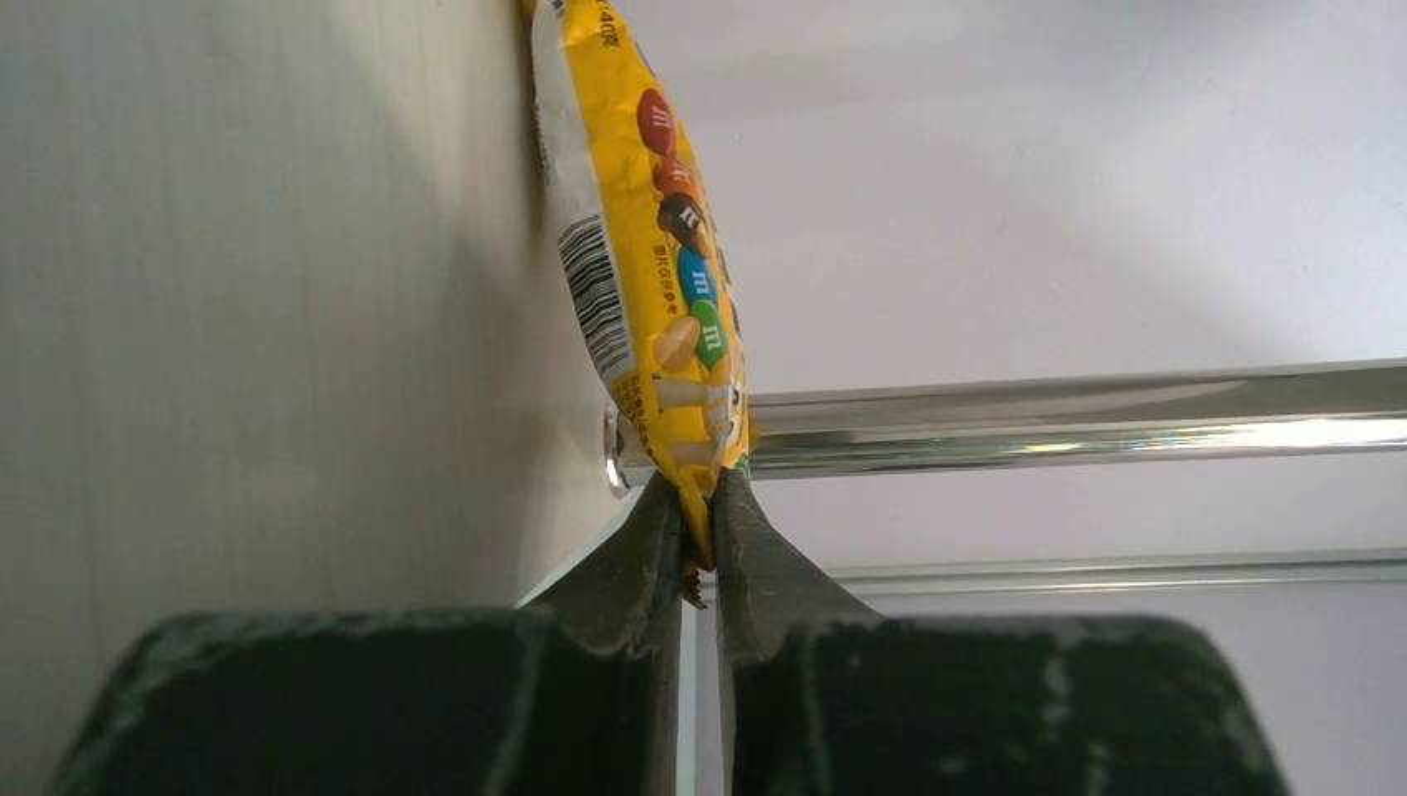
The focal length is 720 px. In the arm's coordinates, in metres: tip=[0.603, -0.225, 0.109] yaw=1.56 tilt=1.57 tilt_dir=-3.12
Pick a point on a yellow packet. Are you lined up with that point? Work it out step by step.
Yellow packet: pixel (628, 203)
Spot straight below the gripper: (551, 496)
Gap right in the image ≈ -0.052 m (measured parallel to the ground, though from here the point appears right of the landing spot)
Gap up in the image ≈ 0.025 m
Image right, in the arm's axes = (cos(yaw), sin(yaw)) = (cos(1.56), sin(1.56)) = (0.011, 1.000)
Image up, in the arm's axes = (-sin(yaw), cos(yaw)) = (-1.000, 0.011)
Move = gap right × image right + gap up × image up = -0.052 × (0.011, 1.000) + 0.025 × (-1.000, 0.011) = (-0.026, -0.052) m
Goal = tip + move = (0.603, -0.225) + (-0.026, -0.052) = (0.577, -0.277) m
Distance to move = √((-0.026)² + (-0.052)²) = 0.058 m
Lined up (within 0.02 m)? 0.058 ≥ 0.02, so no
